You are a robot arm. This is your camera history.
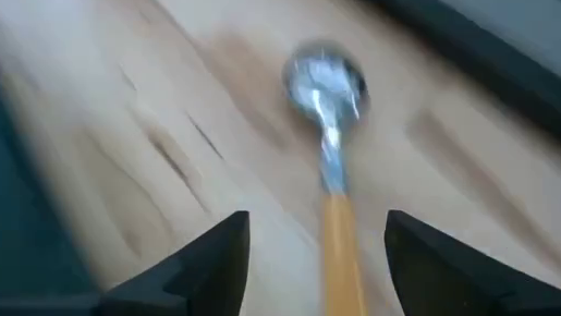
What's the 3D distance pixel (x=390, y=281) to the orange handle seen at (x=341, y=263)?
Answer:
0.023m
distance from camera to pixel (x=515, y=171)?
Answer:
0.172m
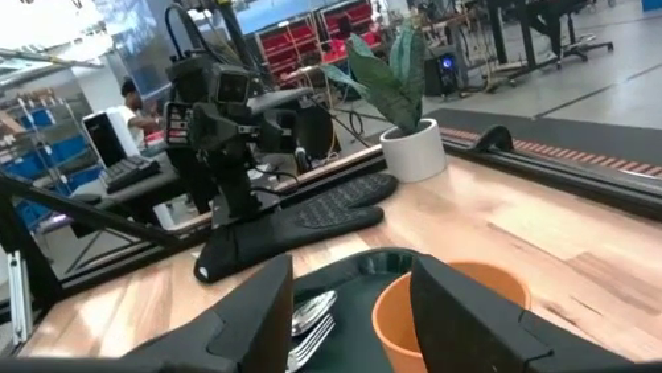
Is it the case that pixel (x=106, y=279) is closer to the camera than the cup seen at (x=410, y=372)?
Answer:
No
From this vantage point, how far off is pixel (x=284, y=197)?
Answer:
0.800m
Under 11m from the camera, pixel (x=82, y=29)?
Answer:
Yes
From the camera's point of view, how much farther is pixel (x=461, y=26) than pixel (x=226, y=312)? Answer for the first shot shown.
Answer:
0.122m
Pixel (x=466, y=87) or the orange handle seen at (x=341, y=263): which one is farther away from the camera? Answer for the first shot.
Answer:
Pixel (x=466, y=87)
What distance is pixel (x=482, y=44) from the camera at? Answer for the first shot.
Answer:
0.193m
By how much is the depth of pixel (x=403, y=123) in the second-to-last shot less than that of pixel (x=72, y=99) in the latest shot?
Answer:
4.730m
